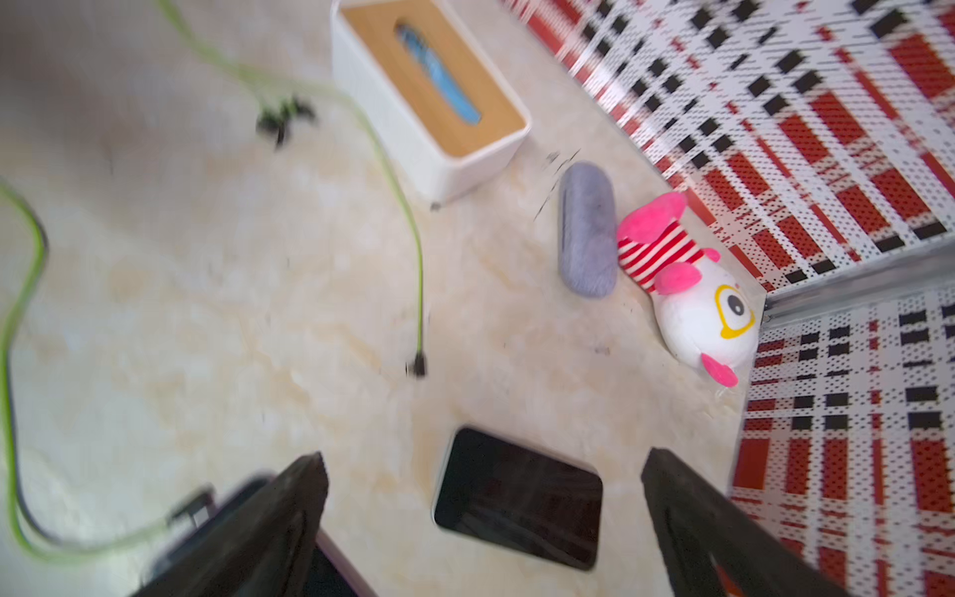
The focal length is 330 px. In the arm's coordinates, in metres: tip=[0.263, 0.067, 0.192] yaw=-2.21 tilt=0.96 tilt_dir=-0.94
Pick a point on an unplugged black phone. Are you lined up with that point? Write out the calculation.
Unplugged black phone: pixel (515, 498)
Where the gripper would land, going straight down: (387, 468)
Gap right in the picture ≈ 0.103 m
Gap up in the picture ≈ -0.021 m
Picture right, in the arm's axes = (cos(yaw), sin(yaw)) = (cos(-2.21), sin(-2.21)) = (-0.597, -0.803)
Picture up, in the arm's axes = (-sin(yaw), cos(yaw)) = (0.803, -0.597)
Move = gap right × picture right + gap up × picture up = 0.103 × (-0.597, -0.803) + (-0.021) × (0.803, -0.597) = (-0.078, -0.070) m
Target = tip + move = (0.263, 0.067) + (-0.078, -0.070) = (0.185, -0.003) m
Length of the move = √((-0.078)² + (-0.070)²) = 0.105 m
Lined up (within 0.02 m)? 0.105 ≥ 0.02, so no
